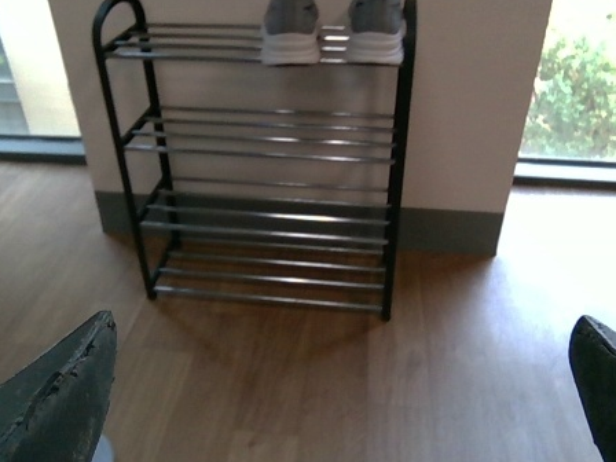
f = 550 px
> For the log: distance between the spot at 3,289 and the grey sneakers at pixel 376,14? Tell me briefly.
About 0.888 m.
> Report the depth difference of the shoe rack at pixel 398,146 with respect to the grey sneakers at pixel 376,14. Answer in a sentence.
It's 0.171 m farther away.
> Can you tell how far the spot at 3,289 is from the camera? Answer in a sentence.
It's about 1.086 m away.
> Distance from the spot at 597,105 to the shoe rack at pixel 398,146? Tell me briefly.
Somewhere around 0.750 m.
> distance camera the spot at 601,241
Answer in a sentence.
I'd estimate 1.251 m.
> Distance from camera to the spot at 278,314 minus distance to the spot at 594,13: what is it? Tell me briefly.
Approximately -0.192 m.
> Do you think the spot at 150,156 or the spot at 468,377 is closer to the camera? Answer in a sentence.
The nearer one is the spot at 468,377.
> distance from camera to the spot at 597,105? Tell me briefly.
1.356 m.
